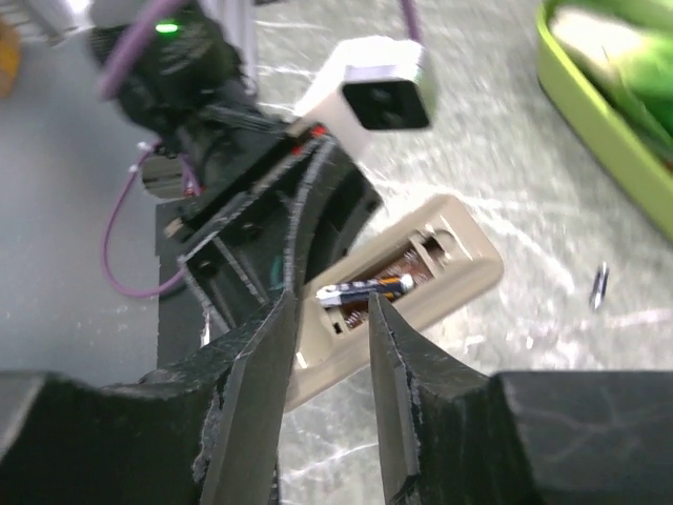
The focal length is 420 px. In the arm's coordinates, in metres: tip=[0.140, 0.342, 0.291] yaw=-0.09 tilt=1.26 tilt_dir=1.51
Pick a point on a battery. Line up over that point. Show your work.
Battery: at (338, 295)
Going straight down, the gripper lands at: (343, 327)
Gap right in the image ≈ -0.001 m
Gap up in the image ≈ 0.014 m
Image right, in the arm's axes = (cos(yaw), sin(yaw)) = (cos(-0.09), sin(-0.09)) = (0.996, -0.090)
Image up, in the arm's axes = (-sin(yaw), cos(yaw)) = (0.090, 0.996)
Move = gap right × image right + gap up × image up = -0.001 × (0.996, -0.090) + 0.014 × (0.090, 0.996) = (0.000, 0.014) m
Goal = tip + move = (0.140, 0.342) + (0.000, 0.014) = (0.140, 0.356) m
Distance to move = √(0.000² + 0.014²) = 0.014 m
Lined up already (within 0.02 m)? 0.014 < 0.02, so yes
